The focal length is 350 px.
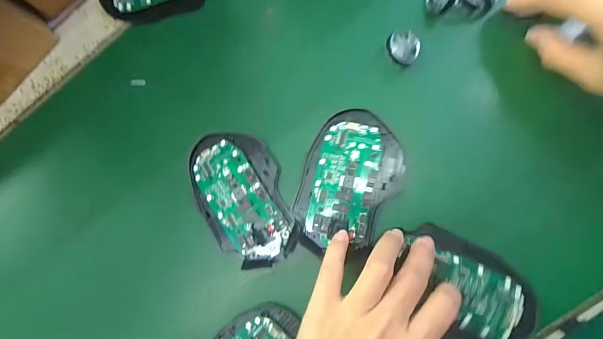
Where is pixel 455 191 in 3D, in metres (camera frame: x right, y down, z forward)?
(0.130, 0.019, 0.305)

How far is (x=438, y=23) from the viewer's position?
0.28 m

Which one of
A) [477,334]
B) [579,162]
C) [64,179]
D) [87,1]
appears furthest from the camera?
[64,179]

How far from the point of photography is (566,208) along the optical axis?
0.28 m

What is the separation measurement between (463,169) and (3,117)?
435mm

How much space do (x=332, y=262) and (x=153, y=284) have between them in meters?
0.70

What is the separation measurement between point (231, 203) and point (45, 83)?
22.8 centimetres

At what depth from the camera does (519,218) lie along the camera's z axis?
0.30 m

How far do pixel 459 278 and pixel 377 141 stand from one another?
0.11 meters

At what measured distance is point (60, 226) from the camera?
1.912ft

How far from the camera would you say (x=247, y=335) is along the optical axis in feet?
0.90

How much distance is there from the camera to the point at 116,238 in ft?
2.29

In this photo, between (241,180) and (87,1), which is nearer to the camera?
(241,180)

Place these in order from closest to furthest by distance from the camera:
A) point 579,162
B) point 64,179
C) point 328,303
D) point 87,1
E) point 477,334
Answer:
point 328,303 → point 477,334 → point 579,162 → point 87,1 → point 64,179

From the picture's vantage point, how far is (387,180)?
0.28 m

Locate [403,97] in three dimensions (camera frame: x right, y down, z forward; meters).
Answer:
(0.083, -0.059, 0.294)

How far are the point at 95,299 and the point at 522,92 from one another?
2.651 feet

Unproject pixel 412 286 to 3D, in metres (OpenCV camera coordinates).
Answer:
(0.066, 0.070, 0.211)

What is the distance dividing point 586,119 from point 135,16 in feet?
1.24

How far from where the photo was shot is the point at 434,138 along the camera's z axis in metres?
0.30

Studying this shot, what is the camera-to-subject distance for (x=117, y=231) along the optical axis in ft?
2.27

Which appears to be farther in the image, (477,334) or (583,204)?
(583,204)
